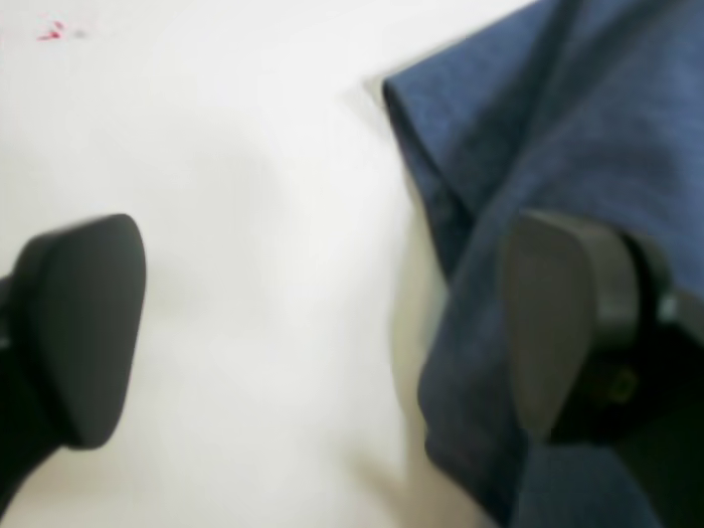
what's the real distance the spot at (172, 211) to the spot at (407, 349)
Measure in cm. about 12.1 centimetres
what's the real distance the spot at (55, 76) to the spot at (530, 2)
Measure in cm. about 22.2 centimetres
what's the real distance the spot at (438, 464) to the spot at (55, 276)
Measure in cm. about 17.2 centimetres
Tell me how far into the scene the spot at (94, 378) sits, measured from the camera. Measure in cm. about 8.5 centimetres
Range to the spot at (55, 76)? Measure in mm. about 265 millimetres
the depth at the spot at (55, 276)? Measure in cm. about 7.6 centimetres
